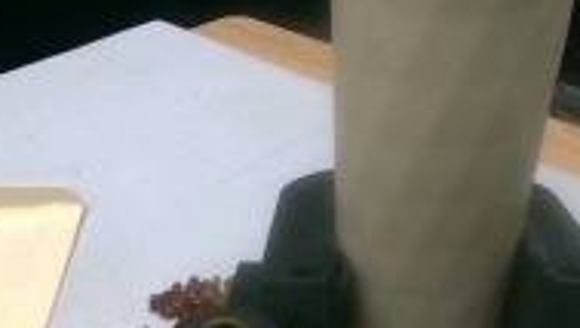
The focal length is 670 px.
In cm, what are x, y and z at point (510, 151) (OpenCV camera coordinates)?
(2.4, -0.1, 7.1)

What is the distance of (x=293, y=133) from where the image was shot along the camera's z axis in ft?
1.590

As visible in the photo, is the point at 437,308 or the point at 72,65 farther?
the point at 72,65

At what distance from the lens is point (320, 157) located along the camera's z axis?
1.495 ft

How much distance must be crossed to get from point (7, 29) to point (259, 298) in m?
1.254

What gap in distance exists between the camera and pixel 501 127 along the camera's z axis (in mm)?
68

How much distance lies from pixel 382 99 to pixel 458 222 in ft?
0.055

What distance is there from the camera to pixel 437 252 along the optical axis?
0.075 meters

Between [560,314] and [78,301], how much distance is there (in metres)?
0.314

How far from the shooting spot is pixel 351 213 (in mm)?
79

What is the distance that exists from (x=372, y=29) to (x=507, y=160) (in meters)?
0.021

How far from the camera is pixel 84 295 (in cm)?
35.3

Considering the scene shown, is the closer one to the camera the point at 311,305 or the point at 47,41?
the point at 311,305

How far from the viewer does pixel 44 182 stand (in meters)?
0.447

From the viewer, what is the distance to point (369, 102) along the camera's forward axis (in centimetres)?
7.0

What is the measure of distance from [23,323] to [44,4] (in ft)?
3.358

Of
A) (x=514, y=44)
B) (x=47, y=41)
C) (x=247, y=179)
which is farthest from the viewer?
(x=47, y=41)

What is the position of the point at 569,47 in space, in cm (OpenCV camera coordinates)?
(85.7, -35.8, 199.2)

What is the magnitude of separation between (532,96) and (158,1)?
1442mm

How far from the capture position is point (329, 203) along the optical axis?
9.4cm

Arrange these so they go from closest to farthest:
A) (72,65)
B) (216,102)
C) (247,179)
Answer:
(247,179) → (216,102) → (72,65)

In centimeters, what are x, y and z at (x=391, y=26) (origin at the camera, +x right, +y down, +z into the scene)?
(1.0, -1.3, 6.5)
